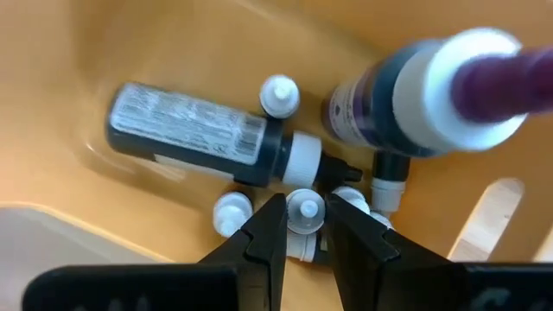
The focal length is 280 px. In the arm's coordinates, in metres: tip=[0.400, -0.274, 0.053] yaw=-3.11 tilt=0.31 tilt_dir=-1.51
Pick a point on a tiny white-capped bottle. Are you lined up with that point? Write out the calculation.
Tiny white-capped bottle: at (304, 207)
Where the gripper would land: (308, 203)
Offset right in the image ≈ -0.002 m
Offset up in the image ≈ 0.000 m
Image right, in the arm's axes = (cos(yaw), sin(yaw)) = (cos(-3.11), sin(-3.11)) = (-1.000, -0.032)
Image up, in the arm's axes = (-sin(yaw), cos(yaw)) = (0.032, -1.000)
Move = offset right × image right + offset up × image up = -0.002 × (-1.000, -0.032) + 0.000 × (0.032, -1.000) = (0.002, 0.000) m
Goal = tip + move = (0.400, -0.274) + (0.002, 0.000) = (0.402, -0.274) m
Length of the move = √(0.002² + 0.000²) = 0.002 m
Lined up (within 0.02 m)? 0.002 < 0.02, so yes
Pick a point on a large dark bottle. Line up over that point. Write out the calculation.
Large dark bottle: at (199, 134)
Where the gripper would land: (308, 203)
Offset right in the image ≈ -0.046 m
Offset up in the image ≈ 0.027 m
Image right, in the arm's axes = (cos(yaw), sin(yaw)) = (cos(-3.11), sin(-3.11)) = (-1.000, -0.032)
Image up, in the arm's axes = (-sin(yaw), cos(yaw)) = (0.032, -1.000)
Move = offset right × image right + offset up × image up = -0.046 × (-1.000, -0.032) + 0.027 × (0.032, -1.000) = (0.047, -0.026) m
Goal = tip + move = (0.400, -0.274) + (0.047, -0.026) = (0.447, -0.300) m
Length of the move = √(0.047² + (-0.026)²) = 0.054 m
Lined up before the move (within 0.02 m)? 0.054 ≥ 0.02, so no
